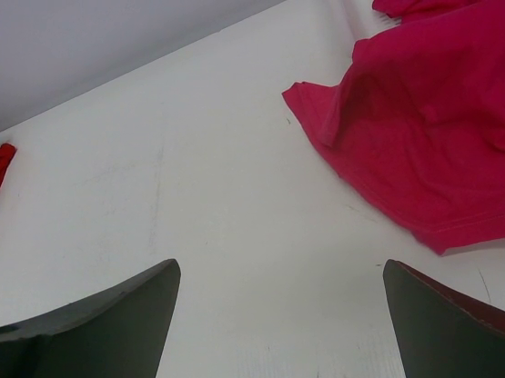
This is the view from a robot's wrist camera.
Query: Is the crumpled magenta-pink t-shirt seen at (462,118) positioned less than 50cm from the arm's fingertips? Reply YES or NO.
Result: YES
